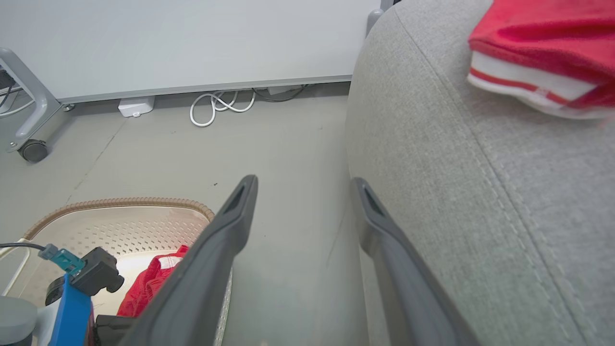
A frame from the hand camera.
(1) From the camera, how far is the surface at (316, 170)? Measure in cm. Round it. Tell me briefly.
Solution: Measured from the camera, the surface at (316, 170) is 55 centimetres away.
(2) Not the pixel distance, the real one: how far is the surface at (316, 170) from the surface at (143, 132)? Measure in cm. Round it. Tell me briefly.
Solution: distance from the surface at (316, 170) to the surface at (143, 132) is roughly 51 centimetres
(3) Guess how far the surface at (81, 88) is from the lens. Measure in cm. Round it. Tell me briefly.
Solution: Relative to the camera, the surface at (81, 88) sits at a depth of 65 centimetres.
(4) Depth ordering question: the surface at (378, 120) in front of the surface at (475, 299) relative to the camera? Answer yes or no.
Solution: no
